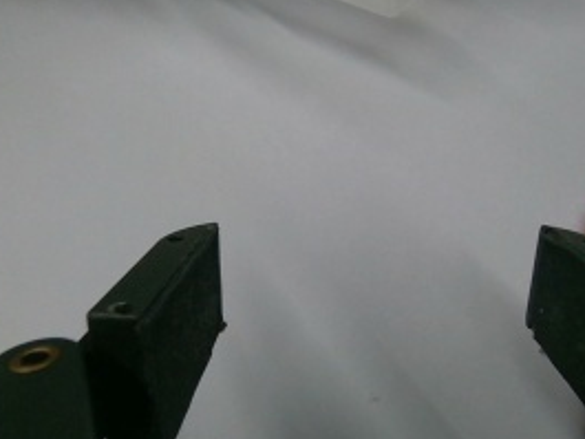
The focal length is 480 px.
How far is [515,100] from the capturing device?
19.5 cm

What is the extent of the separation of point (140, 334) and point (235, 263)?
9.3 cm

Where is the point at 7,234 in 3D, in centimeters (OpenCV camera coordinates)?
(-9.9, 0.5, 17.5)

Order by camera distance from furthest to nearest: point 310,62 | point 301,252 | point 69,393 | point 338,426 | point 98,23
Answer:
point 98,23
point 310,62
point 301,252
point 338,426
point 69,393

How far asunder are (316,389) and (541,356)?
64 mm

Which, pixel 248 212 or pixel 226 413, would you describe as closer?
pixel 226 413

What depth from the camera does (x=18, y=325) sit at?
0.501ft

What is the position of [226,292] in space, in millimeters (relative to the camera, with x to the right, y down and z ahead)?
(-20, 23, 153)

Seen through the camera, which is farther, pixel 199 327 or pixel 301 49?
pixel 301 49

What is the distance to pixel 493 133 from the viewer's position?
0.604ft

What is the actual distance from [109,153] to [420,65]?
13.8cm

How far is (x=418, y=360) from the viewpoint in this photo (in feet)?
0.438

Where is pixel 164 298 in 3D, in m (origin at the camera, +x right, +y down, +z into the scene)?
(-0.019, 0.012, 0.072)

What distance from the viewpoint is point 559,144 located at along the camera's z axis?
178 mm

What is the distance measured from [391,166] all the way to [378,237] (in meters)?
0.033

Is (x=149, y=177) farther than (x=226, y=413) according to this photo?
Yes

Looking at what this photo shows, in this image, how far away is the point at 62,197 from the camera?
183 mm

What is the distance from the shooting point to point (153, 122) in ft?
0.670

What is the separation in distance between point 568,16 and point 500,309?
0.172m

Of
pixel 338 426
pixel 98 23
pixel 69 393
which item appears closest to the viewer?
pixel 69 393

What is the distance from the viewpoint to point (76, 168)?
0.629ft

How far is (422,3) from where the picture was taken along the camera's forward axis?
9.57 inches

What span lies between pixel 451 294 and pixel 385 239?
0.028m
